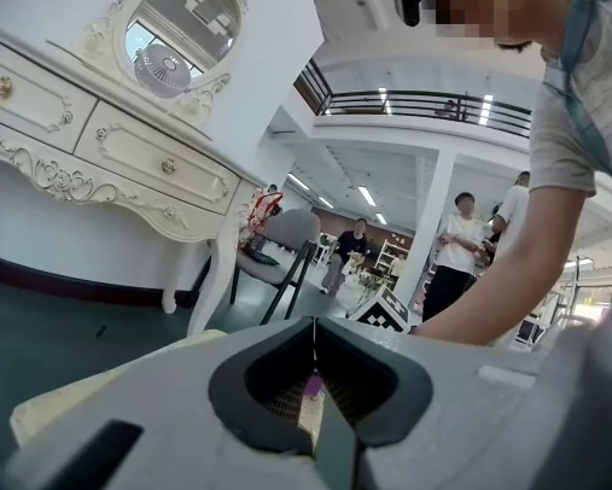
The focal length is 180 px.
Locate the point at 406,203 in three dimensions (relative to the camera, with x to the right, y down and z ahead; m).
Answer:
(2.676, -1.088, 4.404)

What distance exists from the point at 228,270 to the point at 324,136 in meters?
3.179

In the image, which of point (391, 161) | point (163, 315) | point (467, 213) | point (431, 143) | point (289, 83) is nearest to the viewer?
point (163, 315)

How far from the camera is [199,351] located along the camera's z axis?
2.69 inches

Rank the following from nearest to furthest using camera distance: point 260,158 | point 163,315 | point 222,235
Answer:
point 222,235, point 163,315, point 260,158

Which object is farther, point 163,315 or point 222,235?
point 163,315

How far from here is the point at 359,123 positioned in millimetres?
2536

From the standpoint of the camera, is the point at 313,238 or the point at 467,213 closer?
the point at 313,238

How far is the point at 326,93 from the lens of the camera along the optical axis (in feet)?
10.337

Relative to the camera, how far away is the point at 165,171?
0.333 m

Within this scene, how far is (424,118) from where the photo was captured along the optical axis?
6.435 ft

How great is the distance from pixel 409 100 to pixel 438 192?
1.931 meters

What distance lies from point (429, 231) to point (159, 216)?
2.342m

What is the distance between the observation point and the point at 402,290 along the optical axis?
6.357ft

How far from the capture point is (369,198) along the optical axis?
470.2cm

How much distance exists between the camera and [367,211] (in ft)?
16.814

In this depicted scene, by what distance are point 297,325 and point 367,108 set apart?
3.950 metres

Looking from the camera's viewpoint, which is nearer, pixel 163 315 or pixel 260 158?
pixel 163 315

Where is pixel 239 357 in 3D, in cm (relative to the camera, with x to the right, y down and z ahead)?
(-2.7, 4.6, 6.7)

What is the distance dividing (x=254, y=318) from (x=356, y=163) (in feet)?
12.585

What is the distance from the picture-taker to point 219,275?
0.550 m

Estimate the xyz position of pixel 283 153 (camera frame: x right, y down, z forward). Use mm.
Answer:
(-607, -2334, 4344)

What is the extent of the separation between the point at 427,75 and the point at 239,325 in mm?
5368
